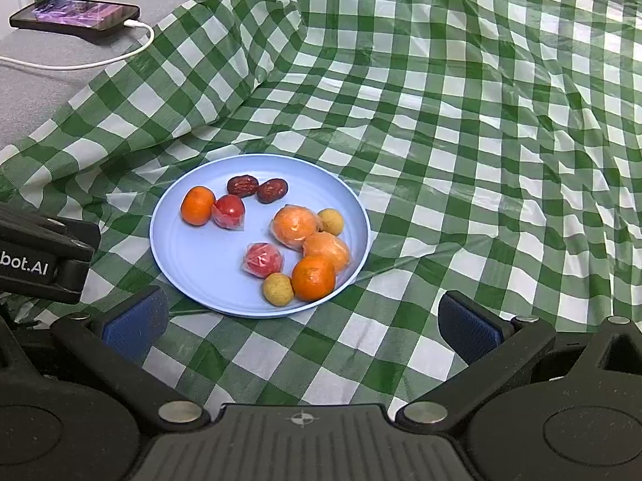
If a camera's view just spans the light blue plate seen at (200, 261), would the small orange fruit seen at (314, 271) at that same distance fit inside it too? Answer: yes
If the robot clears objects from right to left in the image, which does it pick first, the large orange seen at (321, 244) or the phone? Answer: the large orange
If someone at the camera is told to take the leftmost of the two, which do they pick, the phone or the large orange seen at (321, 244)? Answer: the phone
If an object at the centre and the checked cloth seen at (506, 48) were listed from left to right, would the checked cloth seen at (506, 48) be listed before or after the centre object? Answer: after
